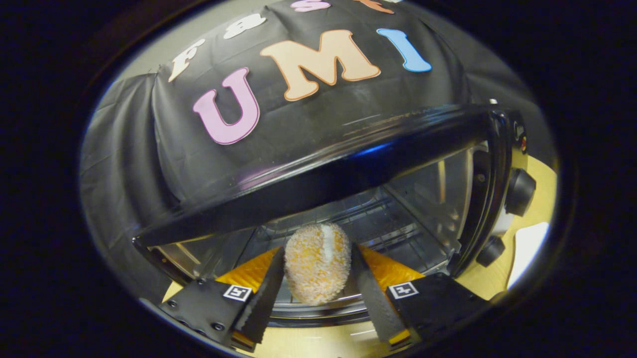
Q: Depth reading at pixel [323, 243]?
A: roughly 11.6 centimetres
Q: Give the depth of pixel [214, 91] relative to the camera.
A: roughly 41.4 centimetres
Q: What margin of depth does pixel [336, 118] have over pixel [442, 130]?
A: roughly 43.6 centimetres
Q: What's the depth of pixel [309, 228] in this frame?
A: roughly 13.5 centimetres
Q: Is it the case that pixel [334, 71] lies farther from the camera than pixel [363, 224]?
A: yes
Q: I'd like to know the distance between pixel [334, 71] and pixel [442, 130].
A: roughly 53.8 centimetres
